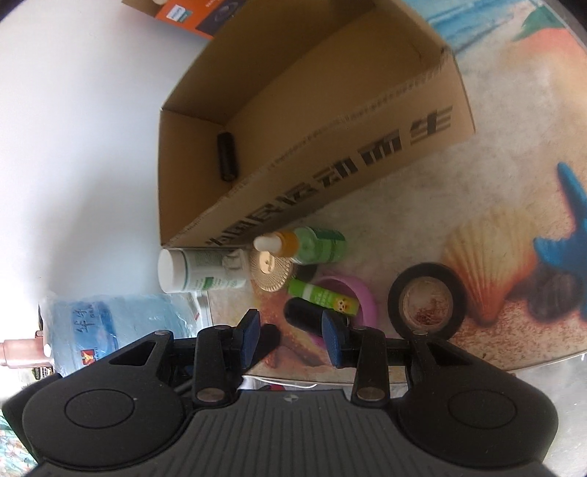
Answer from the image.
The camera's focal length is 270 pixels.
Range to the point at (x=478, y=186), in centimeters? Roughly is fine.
Around 18 cm.
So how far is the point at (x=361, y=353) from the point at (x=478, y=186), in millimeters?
Around 182 mm.
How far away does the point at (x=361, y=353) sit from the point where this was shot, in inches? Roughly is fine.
Around 3 in.
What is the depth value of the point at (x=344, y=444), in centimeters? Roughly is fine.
Around 4 cm.
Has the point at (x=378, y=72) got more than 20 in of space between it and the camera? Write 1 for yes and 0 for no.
0
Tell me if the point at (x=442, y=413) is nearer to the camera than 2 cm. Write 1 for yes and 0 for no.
0
